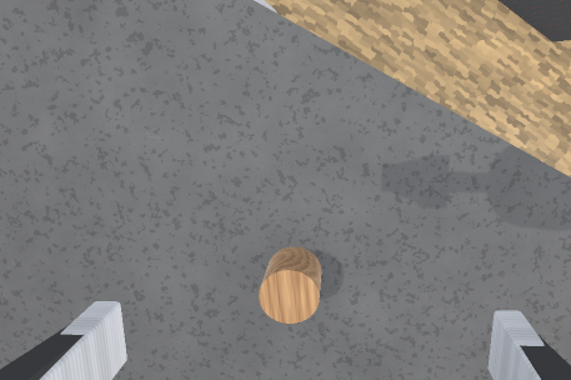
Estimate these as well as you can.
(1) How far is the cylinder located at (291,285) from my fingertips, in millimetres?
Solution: 172 millimetres
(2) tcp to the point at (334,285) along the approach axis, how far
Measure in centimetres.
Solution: 18.7 centimetres
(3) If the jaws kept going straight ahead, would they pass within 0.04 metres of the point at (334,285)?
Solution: no
